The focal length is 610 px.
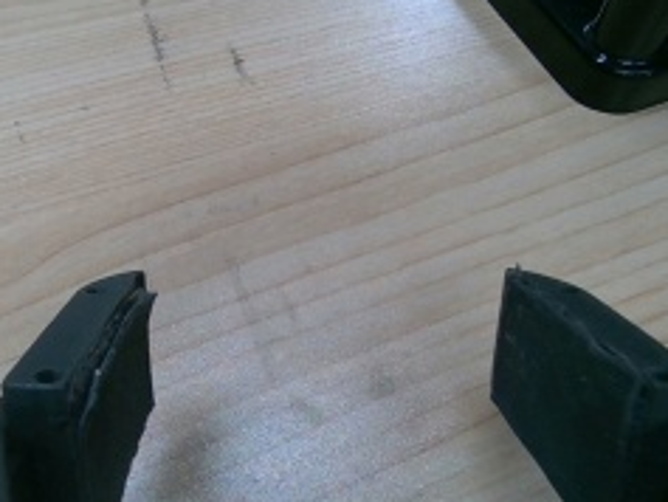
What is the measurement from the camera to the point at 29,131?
0.159 m

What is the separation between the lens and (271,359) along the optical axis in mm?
128

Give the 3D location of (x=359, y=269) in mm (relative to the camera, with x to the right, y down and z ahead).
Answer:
(5, 4, 141)

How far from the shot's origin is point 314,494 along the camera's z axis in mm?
114

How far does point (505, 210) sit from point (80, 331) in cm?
10.9

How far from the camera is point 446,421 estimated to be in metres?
0.124

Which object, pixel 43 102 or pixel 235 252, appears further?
pixel 43 102

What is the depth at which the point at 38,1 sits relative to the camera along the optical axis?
0.616 ft

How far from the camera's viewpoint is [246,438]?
119mm

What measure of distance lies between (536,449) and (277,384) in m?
0.054

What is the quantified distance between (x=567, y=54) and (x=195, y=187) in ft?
0.338

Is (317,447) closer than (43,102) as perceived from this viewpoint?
Yes

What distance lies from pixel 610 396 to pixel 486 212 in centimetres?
8.1

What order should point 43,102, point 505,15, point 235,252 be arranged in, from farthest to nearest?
point 505,15 > point 43,102 > point 235,252

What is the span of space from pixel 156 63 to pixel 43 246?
66 mm

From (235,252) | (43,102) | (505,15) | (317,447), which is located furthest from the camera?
(505,15)

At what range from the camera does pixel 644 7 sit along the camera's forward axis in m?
0.152

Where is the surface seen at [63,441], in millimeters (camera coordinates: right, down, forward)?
(-29, 21, 62)

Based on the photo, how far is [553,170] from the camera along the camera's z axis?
0.160 m

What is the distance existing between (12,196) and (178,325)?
59 millimetres

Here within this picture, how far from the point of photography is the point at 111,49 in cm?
17.7

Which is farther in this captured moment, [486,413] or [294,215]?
[294,215]

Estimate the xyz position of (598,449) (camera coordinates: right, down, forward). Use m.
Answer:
(0.032, 0.024, 0.077)
